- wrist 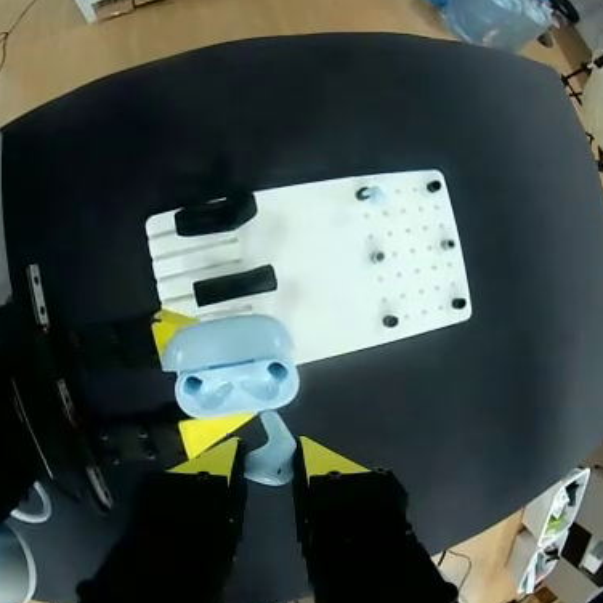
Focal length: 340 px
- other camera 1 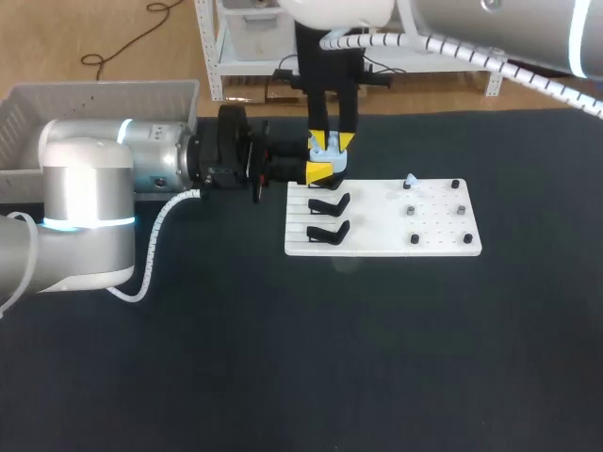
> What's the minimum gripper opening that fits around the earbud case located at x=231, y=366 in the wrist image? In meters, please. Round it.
0.04
